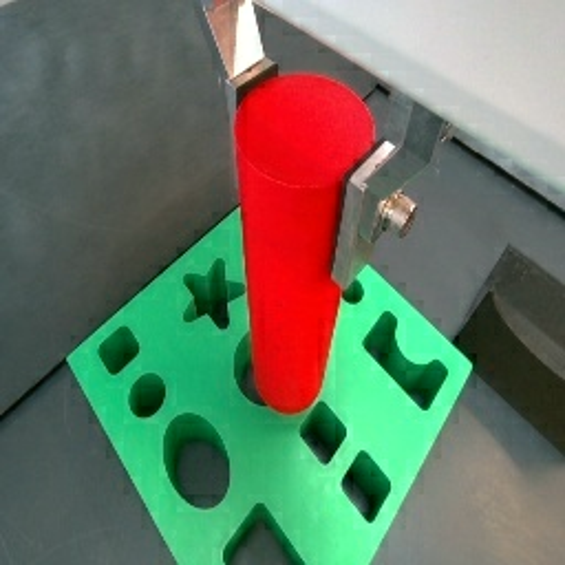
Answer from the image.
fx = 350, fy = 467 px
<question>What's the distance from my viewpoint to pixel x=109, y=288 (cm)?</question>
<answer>33.5 centimeters</answer>
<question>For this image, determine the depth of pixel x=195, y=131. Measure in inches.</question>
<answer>14.7 inches</answer>
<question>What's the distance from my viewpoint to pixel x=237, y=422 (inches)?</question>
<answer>9.8 inches</answer>
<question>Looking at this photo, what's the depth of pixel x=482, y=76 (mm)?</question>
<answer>62 millimeters</answer>
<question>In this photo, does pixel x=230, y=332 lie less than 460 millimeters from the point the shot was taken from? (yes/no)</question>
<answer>yes</answer>
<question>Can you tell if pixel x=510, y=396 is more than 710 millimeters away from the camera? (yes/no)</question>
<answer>no</answer>
